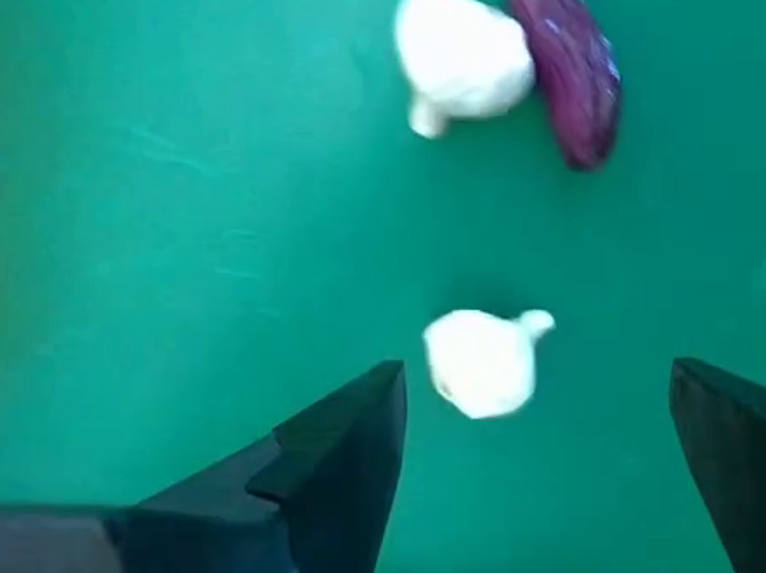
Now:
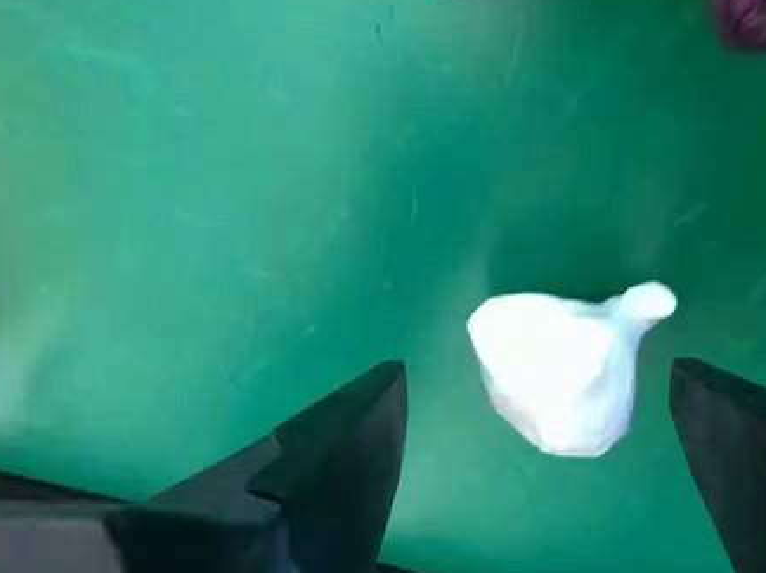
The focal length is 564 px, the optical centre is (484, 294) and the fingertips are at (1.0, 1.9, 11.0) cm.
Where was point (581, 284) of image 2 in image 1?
[491, 310]
